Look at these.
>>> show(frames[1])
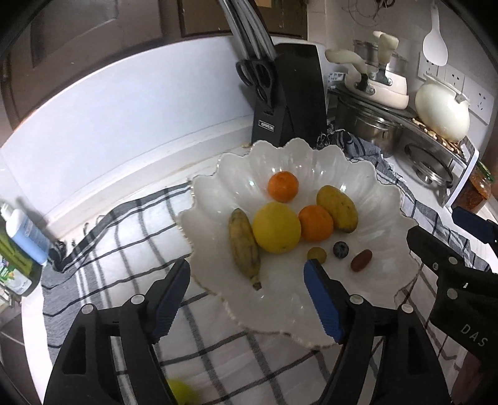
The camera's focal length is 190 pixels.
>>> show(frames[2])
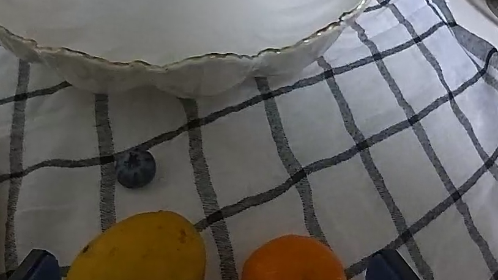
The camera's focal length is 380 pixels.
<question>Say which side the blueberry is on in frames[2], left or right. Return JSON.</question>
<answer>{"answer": "left"}</answer>
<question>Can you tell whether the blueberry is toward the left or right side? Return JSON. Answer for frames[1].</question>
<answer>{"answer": "right"}</answer>
